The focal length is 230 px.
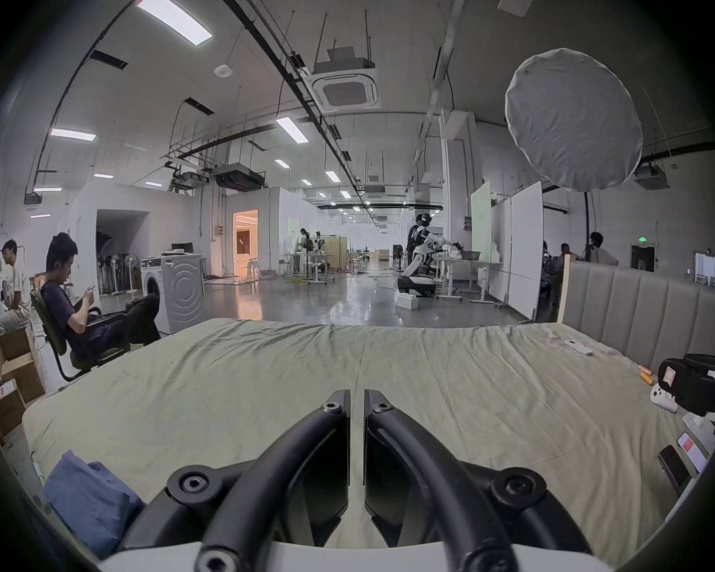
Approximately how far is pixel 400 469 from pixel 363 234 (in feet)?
24.592

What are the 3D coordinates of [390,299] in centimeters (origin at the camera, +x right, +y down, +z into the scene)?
(56.7, 23.1, 385.5)

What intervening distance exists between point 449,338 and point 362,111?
6909mm

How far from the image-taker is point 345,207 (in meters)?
7.371

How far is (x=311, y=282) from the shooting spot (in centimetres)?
570.2

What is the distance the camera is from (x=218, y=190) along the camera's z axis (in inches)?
248.46

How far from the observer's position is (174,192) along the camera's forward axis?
546.1cm

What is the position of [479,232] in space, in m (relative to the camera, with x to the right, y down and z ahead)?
(2.315, -1.031, 3.858)

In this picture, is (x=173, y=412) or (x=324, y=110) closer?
(x=173, y=412)

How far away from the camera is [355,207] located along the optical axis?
736.3 cm

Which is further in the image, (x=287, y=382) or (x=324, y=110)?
(x=324, y=110)

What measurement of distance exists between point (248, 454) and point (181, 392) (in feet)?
0.936

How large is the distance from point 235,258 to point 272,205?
212.5 centimetres

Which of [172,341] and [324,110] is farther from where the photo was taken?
[324,110]

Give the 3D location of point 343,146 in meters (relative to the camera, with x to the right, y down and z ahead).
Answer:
(-0.467, -4.743, 6.793)

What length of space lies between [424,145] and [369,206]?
2.709 m

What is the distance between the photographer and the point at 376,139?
625.1 centimetres

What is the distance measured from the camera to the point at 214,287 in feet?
16.756

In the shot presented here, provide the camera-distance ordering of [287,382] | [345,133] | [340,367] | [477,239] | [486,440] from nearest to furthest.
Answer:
[486,440] → [287,382] → [340,367] → [477,239] → [345,133]

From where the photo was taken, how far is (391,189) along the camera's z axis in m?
7.594

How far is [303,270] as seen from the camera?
250.04 inches

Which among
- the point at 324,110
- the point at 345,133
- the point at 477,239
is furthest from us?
the point at 345,133

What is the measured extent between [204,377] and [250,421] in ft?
0.814
